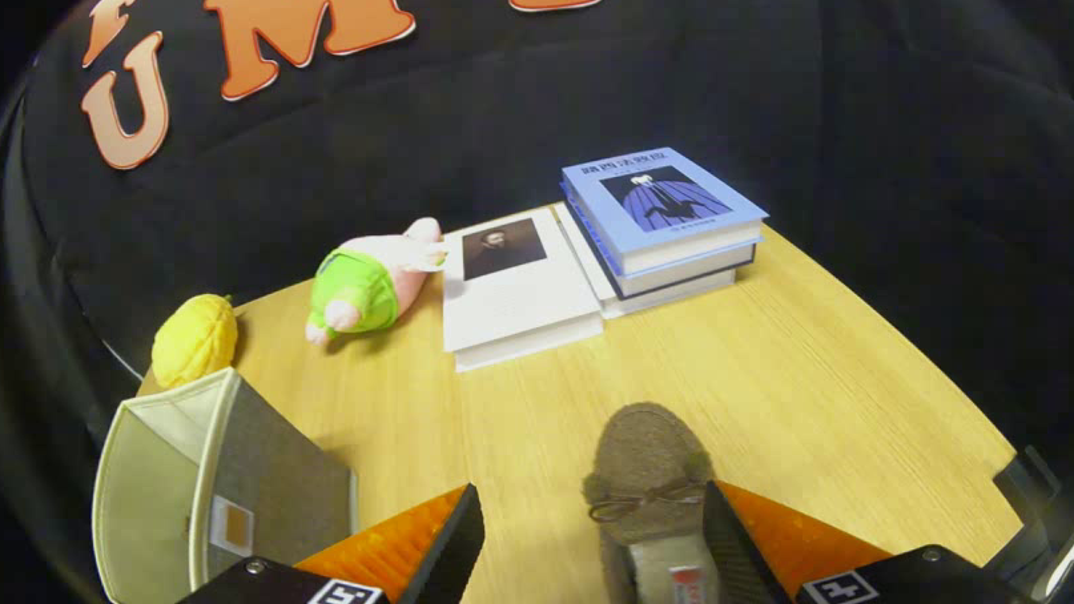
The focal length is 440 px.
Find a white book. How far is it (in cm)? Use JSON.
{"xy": [522, 310], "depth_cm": 43.5}
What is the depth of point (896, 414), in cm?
30.2
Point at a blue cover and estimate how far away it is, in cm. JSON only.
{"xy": [652, 197], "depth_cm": 46.3}
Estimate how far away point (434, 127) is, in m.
0.623
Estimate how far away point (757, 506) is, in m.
0.116
